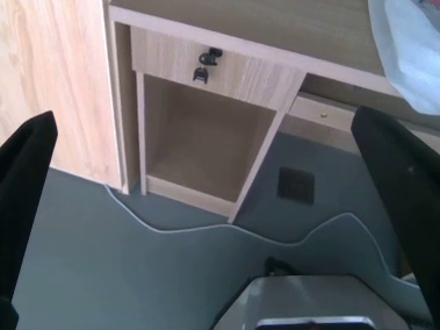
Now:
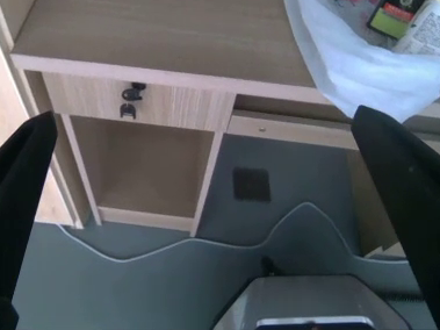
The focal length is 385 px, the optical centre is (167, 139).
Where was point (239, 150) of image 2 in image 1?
[290, 151]
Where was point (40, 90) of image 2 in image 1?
[124, 43]
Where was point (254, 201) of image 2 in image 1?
[296, 201]
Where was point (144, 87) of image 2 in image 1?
[220, 54]
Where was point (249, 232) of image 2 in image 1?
[286, 230]
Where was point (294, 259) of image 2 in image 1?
[327, 264]
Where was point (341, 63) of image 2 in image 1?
[414, 53]
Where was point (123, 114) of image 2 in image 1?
[196, 78]
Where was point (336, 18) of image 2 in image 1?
[418, 10]
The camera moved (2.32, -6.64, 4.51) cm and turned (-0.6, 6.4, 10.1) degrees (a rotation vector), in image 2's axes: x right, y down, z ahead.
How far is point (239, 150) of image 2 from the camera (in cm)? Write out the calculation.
In image 1: (290, 151)
Lens distortion: small
With the camera's turn undone = (290, 151) rotated by (0.6, -6.4, -10.1) degrees = (244, 129)
Parallax in y = 129 - 150 = -21 px
Pixels from centre = 129 - 139 = -10 px
Depth = (focal length * move down - pixels from centre * move ahead) / parallax = (385 * (-6.64) - (-10) * 4.51) / (-21) = (-2556.4 - (-45.1)) / (-21) = -2511.3 / (-21) = 119.6 cm
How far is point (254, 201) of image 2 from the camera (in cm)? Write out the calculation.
In image 1: (296, 201)
Lens distortion: small
With the camera's turn undone = (296, 201) rotated by (0.6, -6.4, -10.1) degrees = (258, 176)
Parallax in y = 176 - 201 = -25 px
Pixels from centre = 176 - 139 = 37 px
Depth = (focal length * move down - pixels from centre * move ahead) / parallax = (385 * (-6.64) - 37 * 4.51) / (-25) = (-2556.4 - 166.87) / (-25) = -2723.27 / (-25) = 108.9 cm
